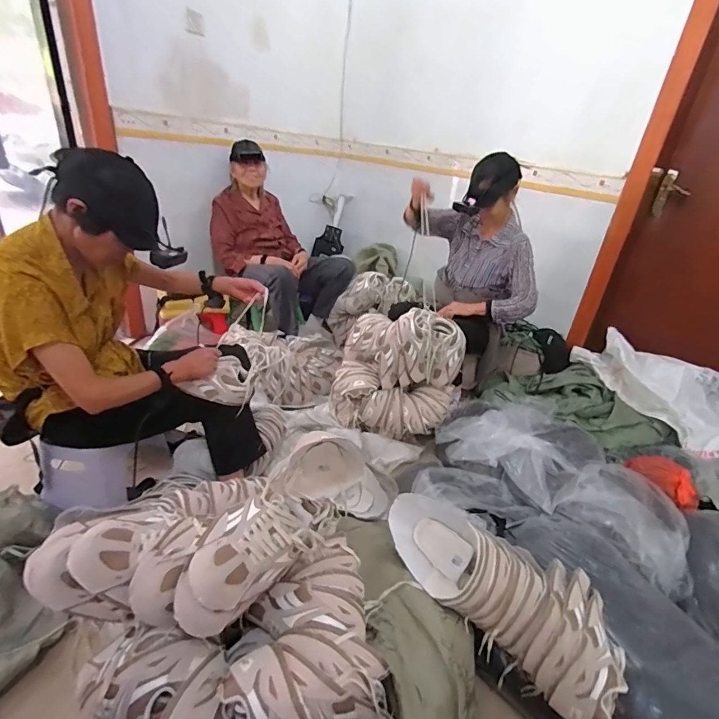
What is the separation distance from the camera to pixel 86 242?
2.938ft

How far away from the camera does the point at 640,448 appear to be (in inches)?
58.01

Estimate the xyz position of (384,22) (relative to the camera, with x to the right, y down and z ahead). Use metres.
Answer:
(0.128, -1.620, 2.080)

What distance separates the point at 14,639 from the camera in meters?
0.804

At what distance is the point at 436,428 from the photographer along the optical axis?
139.9 cm

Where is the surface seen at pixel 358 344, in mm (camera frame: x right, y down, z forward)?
(0, -48, 1438)

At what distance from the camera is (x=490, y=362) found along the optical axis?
5.672 feet

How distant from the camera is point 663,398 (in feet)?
5.173

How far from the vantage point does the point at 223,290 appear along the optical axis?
3.968 feet

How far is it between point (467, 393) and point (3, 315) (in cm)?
158.3

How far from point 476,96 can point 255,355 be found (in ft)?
5.434

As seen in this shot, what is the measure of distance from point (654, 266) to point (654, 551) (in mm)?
1309

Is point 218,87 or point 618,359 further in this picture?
point 218,87

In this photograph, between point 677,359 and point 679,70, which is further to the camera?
point 677,359

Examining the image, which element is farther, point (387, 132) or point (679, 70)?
point (387, 132)

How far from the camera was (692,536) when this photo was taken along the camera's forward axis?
1122 mm

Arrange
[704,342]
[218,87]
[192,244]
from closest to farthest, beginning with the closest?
1. [704,342]
2. [218,87]
3. [192,244]

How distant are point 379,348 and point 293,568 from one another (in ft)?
2.613

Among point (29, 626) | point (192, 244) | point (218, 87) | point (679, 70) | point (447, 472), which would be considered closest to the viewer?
point (29, 626)

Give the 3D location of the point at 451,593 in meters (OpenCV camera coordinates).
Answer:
(0.186, 0.472, 0.811)

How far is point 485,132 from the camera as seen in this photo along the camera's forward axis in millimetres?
2094

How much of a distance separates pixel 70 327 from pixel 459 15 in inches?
83.53

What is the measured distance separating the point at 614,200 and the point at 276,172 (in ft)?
5.366
